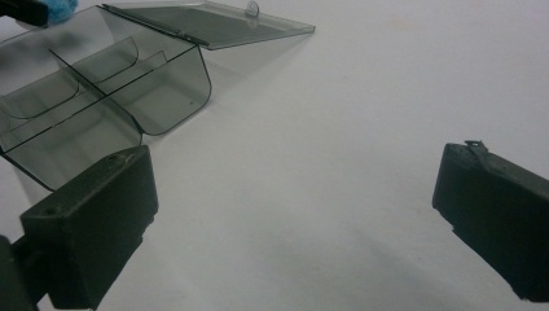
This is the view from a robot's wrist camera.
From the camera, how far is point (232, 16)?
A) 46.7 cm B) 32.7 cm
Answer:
B) 32.7 cm
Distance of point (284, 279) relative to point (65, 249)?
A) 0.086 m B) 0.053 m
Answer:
A) 0.086 m
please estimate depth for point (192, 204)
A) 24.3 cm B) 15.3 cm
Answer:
B) 15.3 cm
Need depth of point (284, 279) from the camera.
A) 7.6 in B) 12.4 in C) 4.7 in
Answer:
C) 4.7 in
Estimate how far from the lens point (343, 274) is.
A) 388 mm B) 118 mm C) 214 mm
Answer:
B) 118 mm
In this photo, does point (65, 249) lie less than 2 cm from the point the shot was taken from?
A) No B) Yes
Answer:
A) No
